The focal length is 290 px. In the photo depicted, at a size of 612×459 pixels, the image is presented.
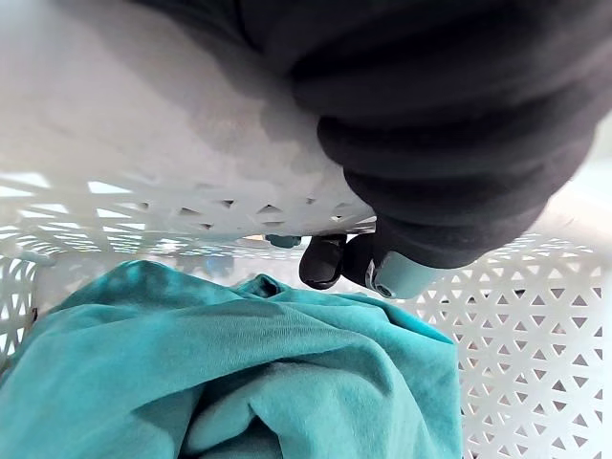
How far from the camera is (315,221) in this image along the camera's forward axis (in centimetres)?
12.6

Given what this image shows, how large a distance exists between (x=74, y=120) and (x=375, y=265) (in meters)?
0.11

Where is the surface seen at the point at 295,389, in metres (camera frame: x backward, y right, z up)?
(-0.090, -0.006, -0.047)

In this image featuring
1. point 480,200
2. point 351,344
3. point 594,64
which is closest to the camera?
point 594,64

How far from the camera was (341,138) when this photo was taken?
6.1 cm

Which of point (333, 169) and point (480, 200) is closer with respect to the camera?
point (480, 200)

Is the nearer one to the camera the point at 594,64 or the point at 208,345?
the point at 594,64

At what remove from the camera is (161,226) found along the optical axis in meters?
0.13

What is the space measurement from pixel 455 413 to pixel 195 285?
6.45 inches

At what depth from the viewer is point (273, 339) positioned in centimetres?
9.8

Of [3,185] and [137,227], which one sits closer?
[3,185]

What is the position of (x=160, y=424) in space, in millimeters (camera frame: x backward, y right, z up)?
(-86, -45, -55)

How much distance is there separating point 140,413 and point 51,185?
0.237 feet

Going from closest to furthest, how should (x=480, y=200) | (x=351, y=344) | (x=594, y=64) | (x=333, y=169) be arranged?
(x=594, y=64)
(x=480, y=200)
(x=333, y=169)
(x=351, y=344)

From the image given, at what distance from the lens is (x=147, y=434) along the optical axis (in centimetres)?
8.4

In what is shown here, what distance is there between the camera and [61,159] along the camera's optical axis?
0.234 feet

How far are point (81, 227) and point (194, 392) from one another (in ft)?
0.29

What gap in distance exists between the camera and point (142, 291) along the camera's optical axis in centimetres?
17.1

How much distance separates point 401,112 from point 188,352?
9.2 cm

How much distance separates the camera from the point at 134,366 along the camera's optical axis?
0.305ft

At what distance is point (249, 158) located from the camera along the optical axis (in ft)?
0.25

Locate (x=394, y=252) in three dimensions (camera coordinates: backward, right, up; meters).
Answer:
(-0.105, 0.029, -0.005)

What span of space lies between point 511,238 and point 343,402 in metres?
0.07
